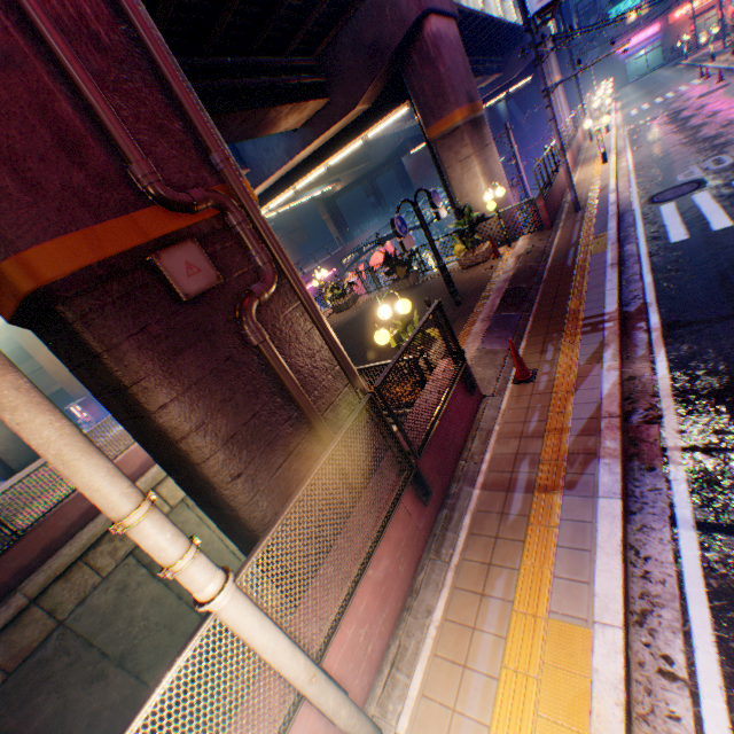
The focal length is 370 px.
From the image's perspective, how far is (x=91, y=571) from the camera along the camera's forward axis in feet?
34.0

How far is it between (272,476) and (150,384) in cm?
191

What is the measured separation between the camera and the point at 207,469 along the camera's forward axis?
440 cm

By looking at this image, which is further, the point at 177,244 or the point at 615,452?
the point at 615,452

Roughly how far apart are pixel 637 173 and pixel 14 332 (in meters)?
35.0

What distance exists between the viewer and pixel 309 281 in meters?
35.8

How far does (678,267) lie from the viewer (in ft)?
25.5

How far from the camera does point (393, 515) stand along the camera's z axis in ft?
14.3

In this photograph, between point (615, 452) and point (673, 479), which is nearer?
point (673, 479)

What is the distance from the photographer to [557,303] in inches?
337

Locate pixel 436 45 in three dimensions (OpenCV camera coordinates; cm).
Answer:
(229, -1064, 1213)

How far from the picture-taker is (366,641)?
3.73 m

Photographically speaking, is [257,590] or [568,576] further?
[257,590]

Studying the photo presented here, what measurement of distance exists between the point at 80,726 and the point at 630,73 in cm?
8659

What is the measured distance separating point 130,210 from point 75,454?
3164mm

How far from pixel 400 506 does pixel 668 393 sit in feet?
13.6

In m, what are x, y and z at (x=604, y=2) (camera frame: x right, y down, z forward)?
(33.35, -51.04, 51.44)

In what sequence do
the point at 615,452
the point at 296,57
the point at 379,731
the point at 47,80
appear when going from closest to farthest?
the point at 379,731
the point at 47,80
the point at 615,452
the point at 296,57

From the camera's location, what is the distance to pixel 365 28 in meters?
12.2

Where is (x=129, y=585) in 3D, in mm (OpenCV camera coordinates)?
(-7138, 6553, 11008)

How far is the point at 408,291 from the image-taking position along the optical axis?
49.9 ft

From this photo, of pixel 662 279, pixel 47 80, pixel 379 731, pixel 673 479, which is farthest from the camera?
pixel 662 279

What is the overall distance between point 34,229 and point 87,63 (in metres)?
2.05
